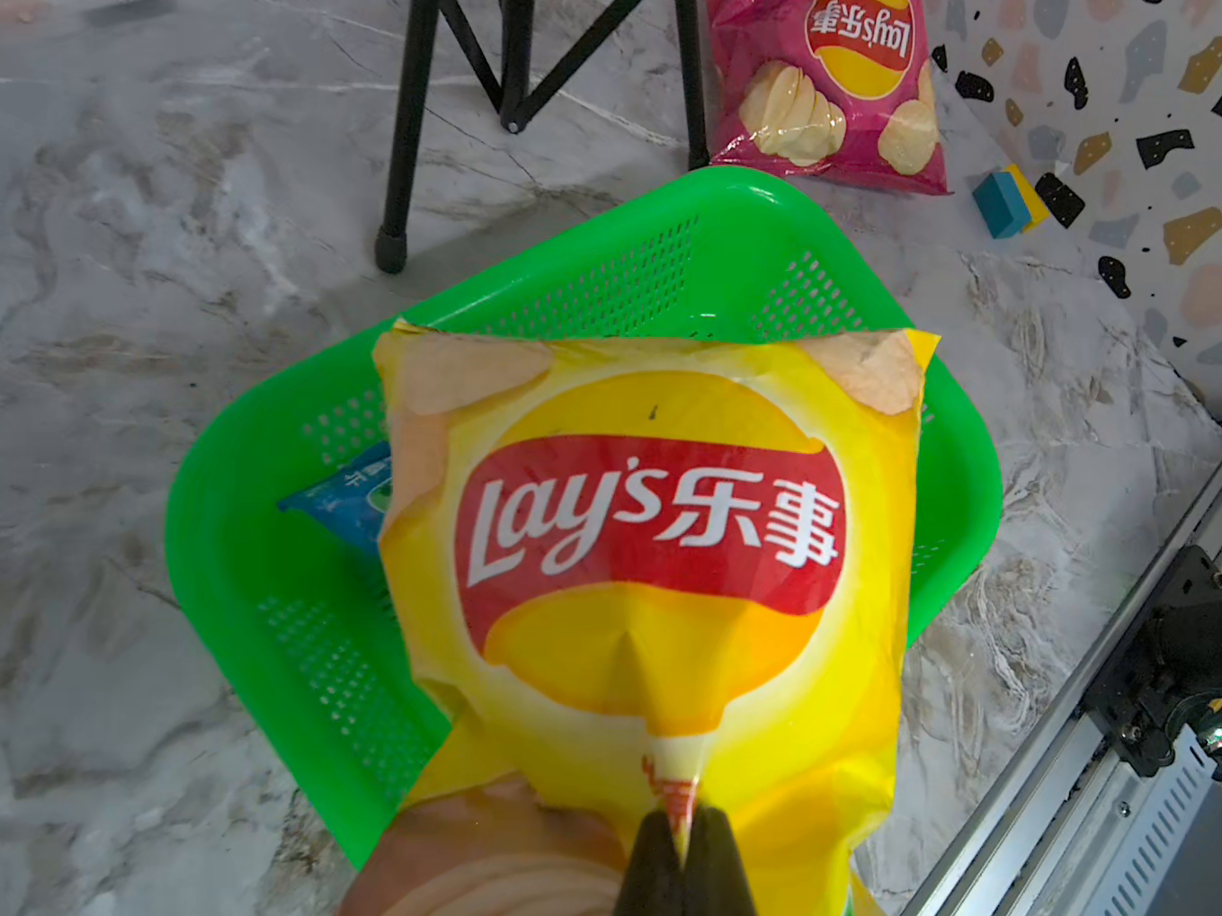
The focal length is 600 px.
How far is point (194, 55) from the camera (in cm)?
38.1
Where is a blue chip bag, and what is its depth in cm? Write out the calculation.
Position in the image: (344, 502)
Endpoints: (328, 528), (367, 449)
Span in pixels = sqrt((367 - 328)^2 + (528 - 449)^2) = 88 px
True span ≈ 3.9 cm
Distance = focal length * true span / span in pixels = 600 * 3.9 / 88 = 26.6 cm
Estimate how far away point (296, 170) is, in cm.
38.1
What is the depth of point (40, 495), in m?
0.295
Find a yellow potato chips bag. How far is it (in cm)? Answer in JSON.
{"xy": [644, 546], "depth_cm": 10.4}
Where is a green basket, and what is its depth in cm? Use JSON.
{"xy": [722, 258], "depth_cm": 40.1}
